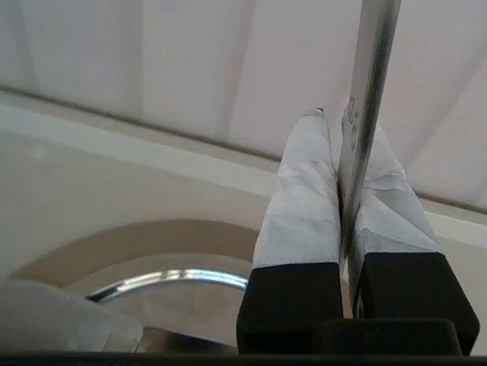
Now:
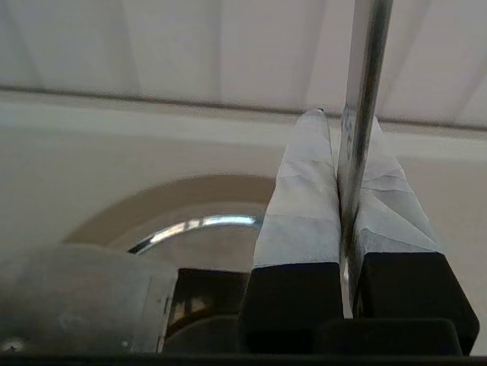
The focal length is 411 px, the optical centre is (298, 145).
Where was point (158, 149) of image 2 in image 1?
[148, 181]
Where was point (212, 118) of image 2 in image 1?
[214, 157]
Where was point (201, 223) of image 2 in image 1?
[182, 275]
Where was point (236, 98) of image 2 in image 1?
[244, 139]
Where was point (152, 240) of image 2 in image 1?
[120, 288]
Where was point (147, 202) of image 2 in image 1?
[123, 241]
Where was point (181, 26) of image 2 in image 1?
[199, 54]
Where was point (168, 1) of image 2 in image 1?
[190, 26]
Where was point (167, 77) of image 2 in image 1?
[174, 105]
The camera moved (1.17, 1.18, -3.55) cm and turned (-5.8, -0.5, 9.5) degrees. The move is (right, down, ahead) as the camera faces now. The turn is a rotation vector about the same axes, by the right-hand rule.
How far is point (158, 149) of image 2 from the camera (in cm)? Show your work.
Match in image 1: (148, 181)
Lens distortion: small
Without the rotation = (148, 181) rotated by (5.8, 0.5, -9.5) degrees = (158, 163)
Parallax in y = 163 - 149 = 14 px
Pixels from centre = 163 - 145 = 18 px
Depth = (focal length * move down - pixels from centre * move ahead) / parallax = (411 * 1.18 - 18 * (-3.55)) / 14 = (484.98 - (-63.9)) / 14 = 548.88 / 14 = 39.2 cm
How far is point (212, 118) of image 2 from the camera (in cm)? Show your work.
Match in image 1: (214, 157)
Lens distortion: small
Without the rotation = (214, 157) rotated by (5.8, 0.5, -9.5) degrees = (217, 129)
Parallax in y = 129 - 118 = 11 px
Pixels from centre = 129 - 145 = -16 px
Depth = (focal length * move down - pixels from centre * move ahead) / parallax = (411 * 1.18 - (-16) * (-3.55)) / 11 = (484.98 - 56.8) / 11 = 428.18 / 11 = 38.9 cm
